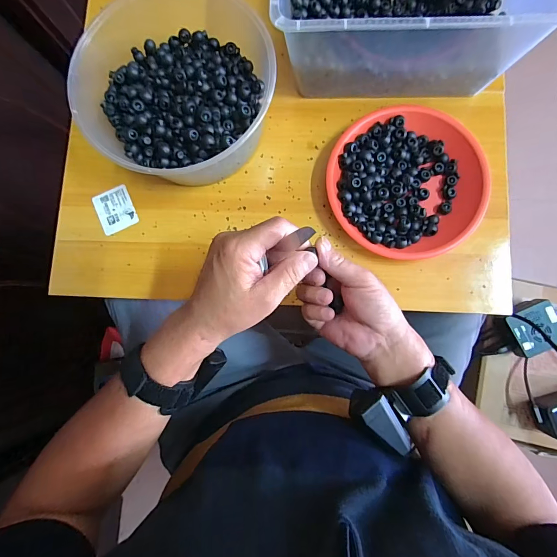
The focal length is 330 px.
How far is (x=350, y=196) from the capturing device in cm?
40.9

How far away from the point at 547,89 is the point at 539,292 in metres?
0.664

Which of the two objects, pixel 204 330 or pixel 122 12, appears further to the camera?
pixel 122 12

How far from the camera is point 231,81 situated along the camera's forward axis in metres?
0.408

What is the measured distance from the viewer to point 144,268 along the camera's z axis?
446mm

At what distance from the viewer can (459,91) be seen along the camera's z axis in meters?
0.421

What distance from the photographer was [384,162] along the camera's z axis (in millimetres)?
417

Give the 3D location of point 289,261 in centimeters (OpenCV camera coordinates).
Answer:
(1.0, -1.6, 30.0)

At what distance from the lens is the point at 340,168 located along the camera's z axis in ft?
1.385

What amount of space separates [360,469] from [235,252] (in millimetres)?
222

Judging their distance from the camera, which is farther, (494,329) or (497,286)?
(494,329)

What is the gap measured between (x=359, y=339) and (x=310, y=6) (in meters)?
0.409

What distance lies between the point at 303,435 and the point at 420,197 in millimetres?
314

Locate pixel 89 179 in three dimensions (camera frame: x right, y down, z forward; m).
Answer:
(-0.258, -0.136, 0.459)

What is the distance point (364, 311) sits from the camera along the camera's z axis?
0.315 m

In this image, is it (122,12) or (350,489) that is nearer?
(350,489)

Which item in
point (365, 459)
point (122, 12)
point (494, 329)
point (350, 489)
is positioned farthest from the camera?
point (494, 329)

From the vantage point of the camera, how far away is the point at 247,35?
435mm

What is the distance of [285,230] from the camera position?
11.50 inches

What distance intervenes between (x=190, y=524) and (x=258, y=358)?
251mm

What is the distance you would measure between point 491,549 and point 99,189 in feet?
1.818

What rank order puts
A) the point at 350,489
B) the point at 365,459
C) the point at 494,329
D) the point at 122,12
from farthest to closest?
the point at 494,329 → the point at 122,12 → the point at 365,459 → the point at 350,489

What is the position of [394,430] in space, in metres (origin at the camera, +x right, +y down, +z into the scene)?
(0.109, 0.141, 0.313)
